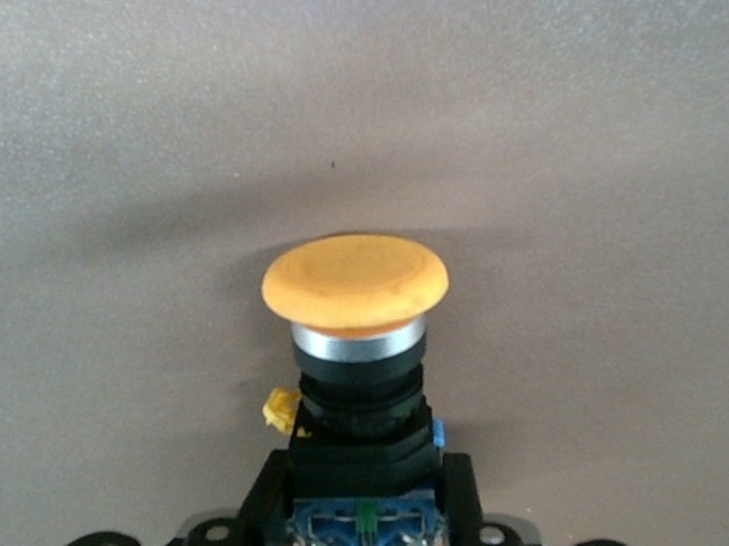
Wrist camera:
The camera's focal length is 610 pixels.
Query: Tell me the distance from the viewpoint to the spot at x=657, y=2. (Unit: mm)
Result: Roughly 124 mm.
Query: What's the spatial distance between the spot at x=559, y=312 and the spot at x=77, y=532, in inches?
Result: Best guess: 5.9 in.
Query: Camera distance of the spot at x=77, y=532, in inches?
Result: 7.1 in or so.
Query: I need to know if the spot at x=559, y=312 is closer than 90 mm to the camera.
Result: No
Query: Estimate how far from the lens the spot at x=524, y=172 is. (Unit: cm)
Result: Approximately 13.8 cm.
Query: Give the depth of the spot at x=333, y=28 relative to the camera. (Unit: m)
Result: 0.129 m.
